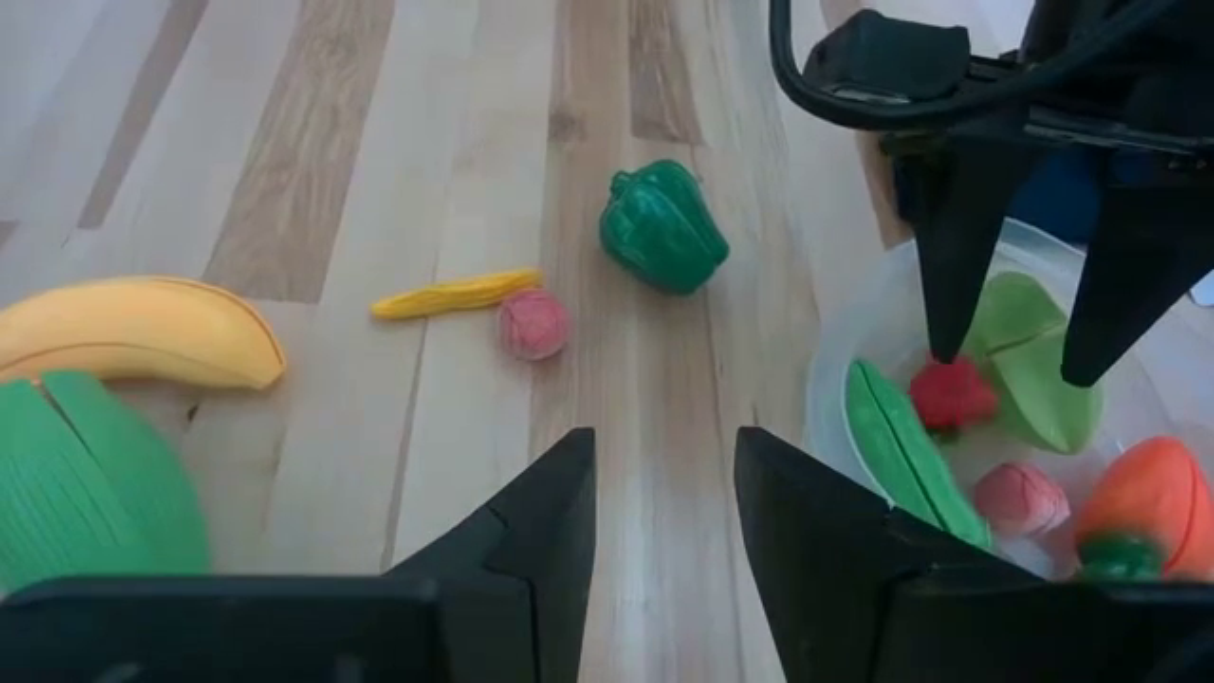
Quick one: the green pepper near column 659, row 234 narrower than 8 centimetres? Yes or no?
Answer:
yes
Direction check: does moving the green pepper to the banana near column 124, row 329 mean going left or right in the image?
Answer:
left
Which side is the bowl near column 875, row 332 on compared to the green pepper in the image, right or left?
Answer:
right
